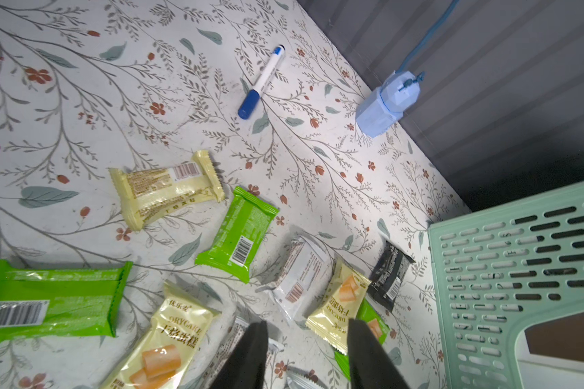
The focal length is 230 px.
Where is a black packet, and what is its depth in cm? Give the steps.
Position in the image: (387, 275)
Endpoints: (377, 301), (400, 250)
Apparent size = sqrt((400 - 377)**2 + (301 - 250)**2) = 56 px
True size ~ 7.4 cm
Depth = focal length * true size / apparent size = 230 * 7.4 / 56 = 30.4 cm
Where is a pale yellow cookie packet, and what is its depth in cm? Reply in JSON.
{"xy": [154, 192], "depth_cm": 20.3}
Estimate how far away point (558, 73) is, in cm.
33.4
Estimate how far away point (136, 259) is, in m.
0.199
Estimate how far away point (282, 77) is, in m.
0.350
